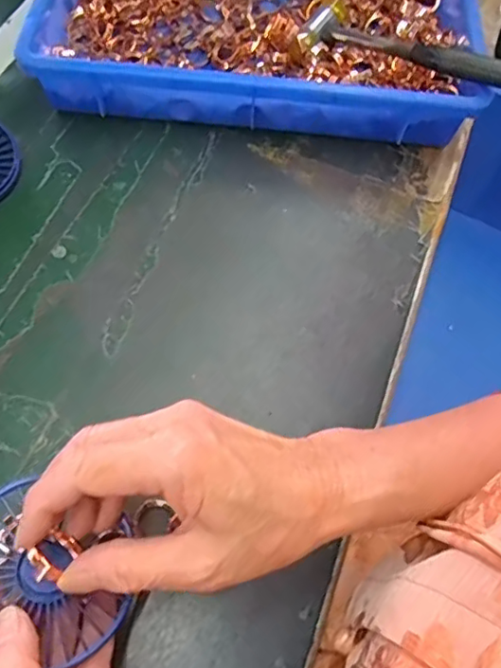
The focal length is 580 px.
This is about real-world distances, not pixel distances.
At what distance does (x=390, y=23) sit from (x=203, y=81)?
0.701 feet

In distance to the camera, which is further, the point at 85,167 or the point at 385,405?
the point at 85,167

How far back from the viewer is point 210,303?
0.422m

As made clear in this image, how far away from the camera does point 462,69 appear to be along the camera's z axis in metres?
0.438

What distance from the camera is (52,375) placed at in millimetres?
393

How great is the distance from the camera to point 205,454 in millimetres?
249

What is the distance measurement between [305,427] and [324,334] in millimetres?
71

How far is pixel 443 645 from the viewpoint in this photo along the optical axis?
22.2cm

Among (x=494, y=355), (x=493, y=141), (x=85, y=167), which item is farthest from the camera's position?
(x=494, y=355)

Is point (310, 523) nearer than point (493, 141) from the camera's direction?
Yes

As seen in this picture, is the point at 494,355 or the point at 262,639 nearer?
the point at 262,639

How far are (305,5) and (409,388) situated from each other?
0.620 meters

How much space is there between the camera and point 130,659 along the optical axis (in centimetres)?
32.9

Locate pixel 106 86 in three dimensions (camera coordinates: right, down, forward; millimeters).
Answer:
(-112, -193, 444)

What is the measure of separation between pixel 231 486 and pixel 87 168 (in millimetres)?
317

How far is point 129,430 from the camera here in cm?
26.4

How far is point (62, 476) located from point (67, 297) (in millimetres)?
195

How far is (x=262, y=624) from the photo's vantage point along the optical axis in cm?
34.3

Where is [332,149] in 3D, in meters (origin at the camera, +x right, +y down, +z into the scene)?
(0.070, -0.157, 0.488)

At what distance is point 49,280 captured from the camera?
1.377 feet

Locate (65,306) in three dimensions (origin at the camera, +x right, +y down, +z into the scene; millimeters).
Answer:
(-131, -20, 413)

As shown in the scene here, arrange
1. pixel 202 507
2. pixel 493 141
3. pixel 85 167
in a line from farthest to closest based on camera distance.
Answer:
pixel 493 141 > pixel 85 167 > pixel 202 507

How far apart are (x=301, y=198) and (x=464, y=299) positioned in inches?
23.09
